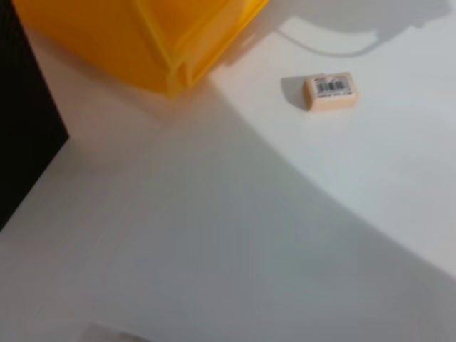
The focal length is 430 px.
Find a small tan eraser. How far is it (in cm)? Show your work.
Position in the image: (326, 92)
Opposite edges: (303, 94), (356, 88)
Span in the image = sqrt((356 - 303)^2 + (94 - 88)^2) = 53 px
True span: about 3.5 cm
Depth = focal length * true span / span in the image = 430 * 3.5 / 53 = 28.4 cm
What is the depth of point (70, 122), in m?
0.28
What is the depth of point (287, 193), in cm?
26.6
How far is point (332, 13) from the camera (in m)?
0.34
